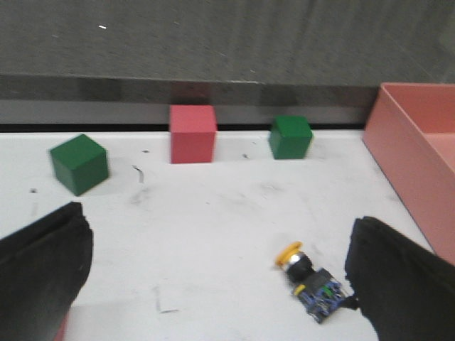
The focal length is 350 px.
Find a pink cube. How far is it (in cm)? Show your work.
Position in the image: (193, 122)
Opposite edges: (193, 105), (193, 162)
Size in the image = 162 - 105 = 57 px
Physical size ~ 8.0 cm
Depth = focal length * physical size / size in the image = 350 * 8.0 / 57 = 49.1 cm
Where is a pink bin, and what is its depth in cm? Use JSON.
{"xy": [409, 131], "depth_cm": 46.5}
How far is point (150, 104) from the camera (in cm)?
50.0
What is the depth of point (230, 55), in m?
0.547
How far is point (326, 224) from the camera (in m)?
0.446
